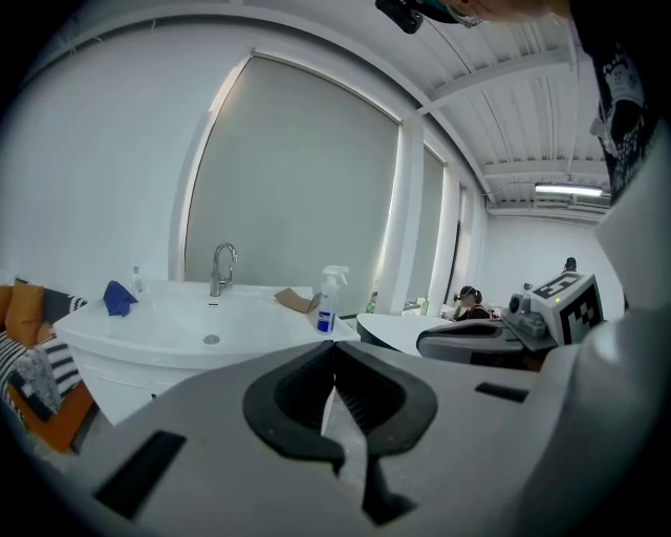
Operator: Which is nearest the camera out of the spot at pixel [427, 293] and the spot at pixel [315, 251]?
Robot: The spot at pixel [315, 251].
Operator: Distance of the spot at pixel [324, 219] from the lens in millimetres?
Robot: About 1134 mm.
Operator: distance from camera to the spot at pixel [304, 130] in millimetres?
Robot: About 930 mm.
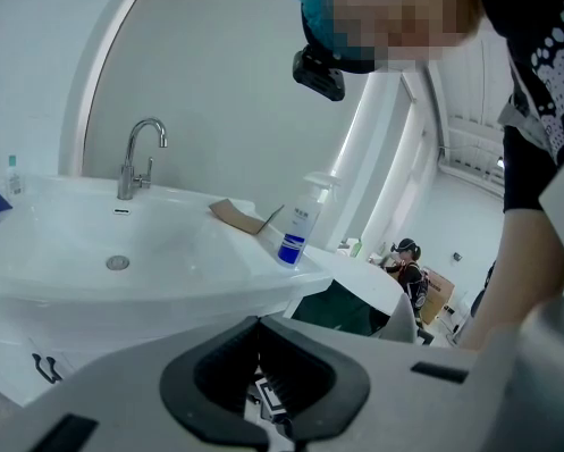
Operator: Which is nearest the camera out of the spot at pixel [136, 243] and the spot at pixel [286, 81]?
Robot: The spot at pixel [136, 243].
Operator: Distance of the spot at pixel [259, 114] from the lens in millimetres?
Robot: About 814 mm.
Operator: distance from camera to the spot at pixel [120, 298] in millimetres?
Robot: About 142 mm.
